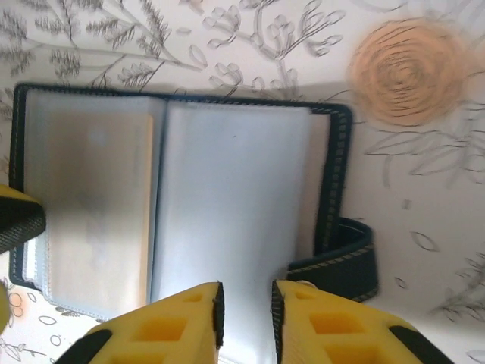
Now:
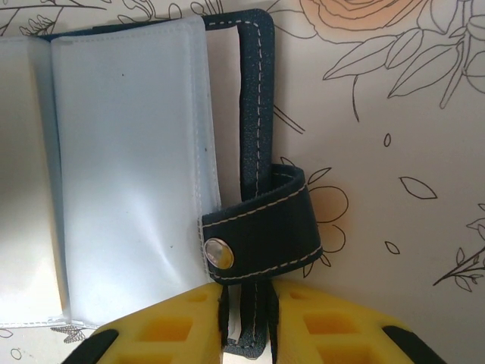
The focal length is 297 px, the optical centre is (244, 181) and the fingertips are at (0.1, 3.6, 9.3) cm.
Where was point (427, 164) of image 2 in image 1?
[432, 225]
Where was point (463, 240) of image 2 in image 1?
[451, 282]
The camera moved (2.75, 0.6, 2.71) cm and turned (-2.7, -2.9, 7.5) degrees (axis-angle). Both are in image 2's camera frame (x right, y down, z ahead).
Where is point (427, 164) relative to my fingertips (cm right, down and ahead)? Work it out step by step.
Same point in image 1: (432, 225)
Lens distortion: small, but there's too little parallax to triangulate reliably
Depth ≈ 7.6 cm
Right of the camera = (x − centre x) × depth / focal length = (427 − 244) × 7.6 / 297 = 4.7 cm
Down from the camera = (y − centre y) × depth / focal length = (164 − 181) × 7.6 / 297 = -0.4 cm
From the fingertips = (right, down, depth) − fingertips = (4.7, -0.4, 7.6) − (0.1, 3.6, 9.3) = (4.6, -4.0, -1.7) cm
Between the fingers? no
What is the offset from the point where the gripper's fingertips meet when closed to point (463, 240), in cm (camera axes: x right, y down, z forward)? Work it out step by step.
Same point in image 1: (451, 282)
Lens distortion: small, but there's too little parallax to triangulate reliably
Depth ≈ 7.6 cm
Right of the camera = (x − centre x) × depth / focal length = (463 − 244) × 7.6 / 297 = 5.6 cm
Down from the camera = (y − centre y) × depth / focal length = (240 − 181) × 7.6 / 297 = 1.5 cm
From the fingertips = (right, down, depth) − fingertips = (5.6, 1.5, 7.6) − (0.1, 3.6, 9.3) = (5.5, -2.1, -1.7) cm
Between the fingers? no
